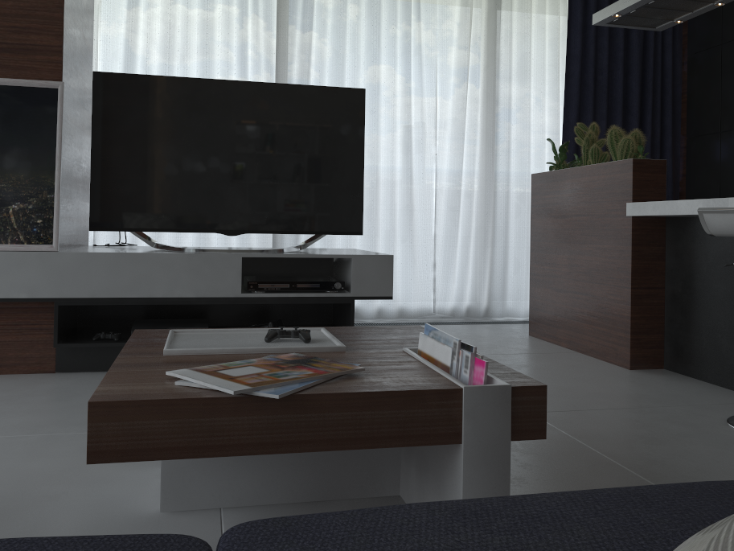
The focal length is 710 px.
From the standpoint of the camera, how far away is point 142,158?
3140 mm

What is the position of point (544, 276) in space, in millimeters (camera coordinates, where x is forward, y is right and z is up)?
(4063, 1015, -3)

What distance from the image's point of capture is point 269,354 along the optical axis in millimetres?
1599

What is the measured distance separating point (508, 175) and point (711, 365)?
7.43ft

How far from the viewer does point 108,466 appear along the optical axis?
187 centimetres

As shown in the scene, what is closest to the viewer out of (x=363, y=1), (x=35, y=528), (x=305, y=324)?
(x=35, y=528)

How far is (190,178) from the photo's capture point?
10.5ft

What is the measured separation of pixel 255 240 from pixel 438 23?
6.37 ft

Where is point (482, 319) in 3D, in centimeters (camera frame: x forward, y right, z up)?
(497, 80, -30)

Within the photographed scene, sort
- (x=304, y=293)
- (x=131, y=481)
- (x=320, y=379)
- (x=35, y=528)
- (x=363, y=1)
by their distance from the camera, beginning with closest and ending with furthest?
1. (x=320, y=379)
2. (x=35, y=528)
3. (x=131, y=481)
4. (x=304, y=293)
5. (x=363, y=1)

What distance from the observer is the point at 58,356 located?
2.98 metres

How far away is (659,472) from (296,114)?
7.11ft

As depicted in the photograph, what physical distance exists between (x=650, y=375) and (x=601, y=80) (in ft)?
8.63

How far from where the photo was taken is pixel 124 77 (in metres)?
3.10

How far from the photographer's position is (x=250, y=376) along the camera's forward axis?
1297 mm

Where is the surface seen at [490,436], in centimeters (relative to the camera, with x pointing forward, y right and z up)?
(131, 22, -29)

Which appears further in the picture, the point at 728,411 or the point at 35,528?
the point at 728,411

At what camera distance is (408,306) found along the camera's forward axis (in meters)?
4.85

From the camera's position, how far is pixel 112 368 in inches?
55.7

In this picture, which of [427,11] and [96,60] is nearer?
[96,60]

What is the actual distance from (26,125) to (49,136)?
0.32 feet

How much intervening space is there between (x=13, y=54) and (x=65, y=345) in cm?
121

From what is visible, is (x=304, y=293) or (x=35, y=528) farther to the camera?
(x=304, y=293)
